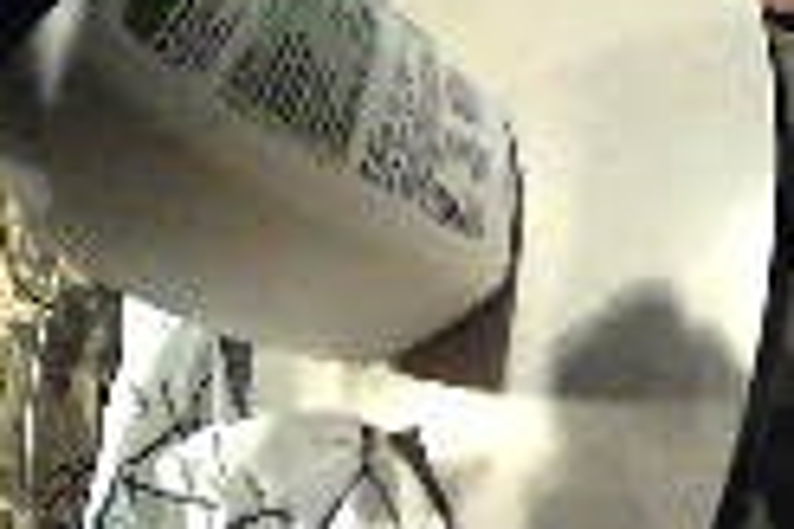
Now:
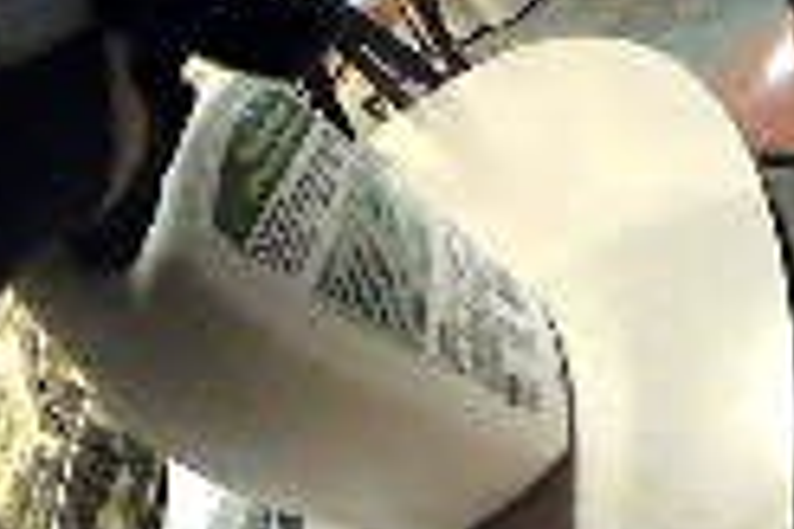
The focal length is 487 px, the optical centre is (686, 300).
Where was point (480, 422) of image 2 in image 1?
[410, 242]
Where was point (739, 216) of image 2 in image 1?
[732, 53]
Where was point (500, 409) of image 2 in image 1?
[434, 229]
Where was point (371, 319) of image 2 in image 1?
[287, 121]
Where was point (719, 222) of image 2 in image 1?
[709, 57]
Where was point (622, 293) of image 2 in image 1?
[591, 120]
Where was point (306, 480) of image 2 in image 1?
[219, 309]
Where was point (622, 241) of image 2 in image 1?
[598, 65]
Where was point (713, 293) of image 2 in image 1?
[691, 128]
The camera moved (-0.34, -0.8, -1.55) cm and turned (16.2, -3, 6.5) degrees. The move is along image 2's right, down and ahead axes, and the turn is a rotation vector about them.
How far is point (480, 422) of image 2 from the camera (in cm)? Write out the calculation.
Same point in image 1: (410, 242)
Lens distortion: too large to triangulate
Depth by eye ≈ 12.7 cm
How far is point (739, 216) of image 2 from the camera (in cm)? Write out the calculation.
Same point in image 1: (732, 53)
Lens distortion: too large to triangulate
Depth by eye ≈ 17.5 cm
